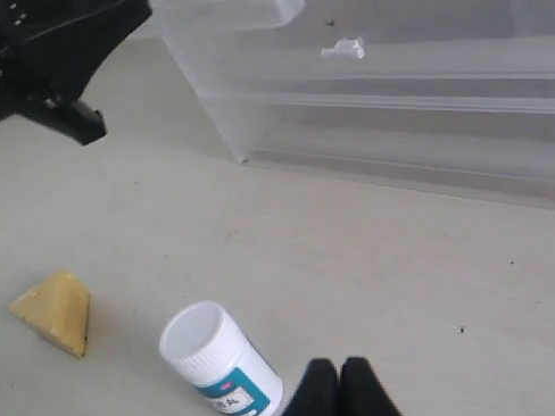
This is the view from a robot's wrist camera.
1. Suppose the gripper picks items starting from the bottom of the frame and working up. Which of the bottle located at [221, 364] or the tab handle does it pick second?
the tab handle
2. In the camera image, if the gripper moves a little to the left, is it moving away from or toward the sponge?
toward
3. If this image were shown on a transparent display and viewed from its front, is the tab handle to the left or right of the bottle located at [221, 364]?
right
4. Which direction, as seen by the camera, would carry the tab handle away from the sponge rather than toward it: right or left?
right
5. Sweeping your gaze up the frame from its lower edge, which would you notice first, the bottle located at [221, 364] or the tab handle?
the bottle
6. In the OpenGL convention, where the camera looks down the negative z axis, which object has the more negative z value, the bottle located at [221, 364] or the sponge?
the sponge
